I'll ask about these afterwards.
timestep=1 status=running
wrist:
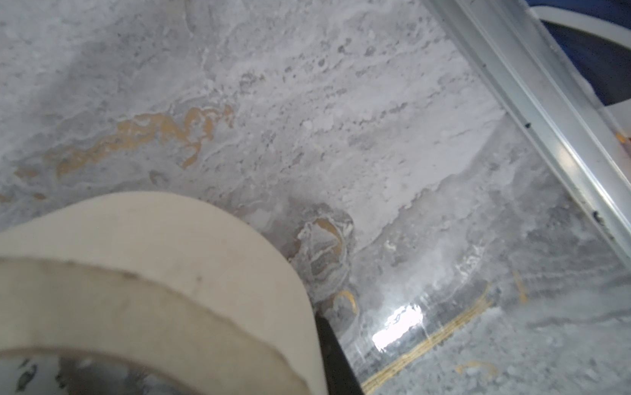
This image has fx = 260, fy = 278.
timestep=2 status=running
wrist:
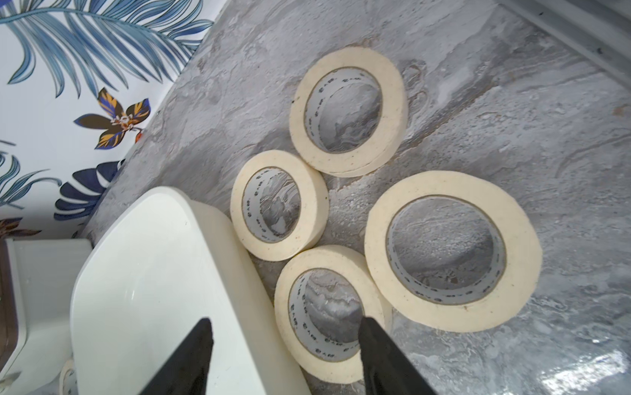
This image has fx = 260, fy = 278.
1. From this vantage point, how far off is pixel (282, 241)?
The depth is 0.275 m.
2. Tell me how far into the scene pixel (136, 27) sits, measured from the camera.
I'd estimate 0.361 m.
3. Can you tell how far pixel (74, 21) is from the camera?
Roughly 0.315 m.
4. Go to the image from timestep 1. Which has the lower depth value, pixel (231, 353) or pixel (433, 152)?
Should be pixel (231, 353).
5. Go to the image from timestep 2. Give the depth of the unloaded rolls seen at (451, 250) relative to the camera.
About 0.244 m from the camera.
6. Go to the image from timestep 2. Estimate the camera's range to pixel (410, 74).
About 0.264 m from the camera.
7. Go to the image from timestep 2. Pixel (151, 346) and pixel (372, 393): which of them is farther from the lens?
Pixel (151, 346) sits farther back.
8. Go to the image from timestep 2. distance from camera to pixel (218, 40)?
Close to 0.385 m.
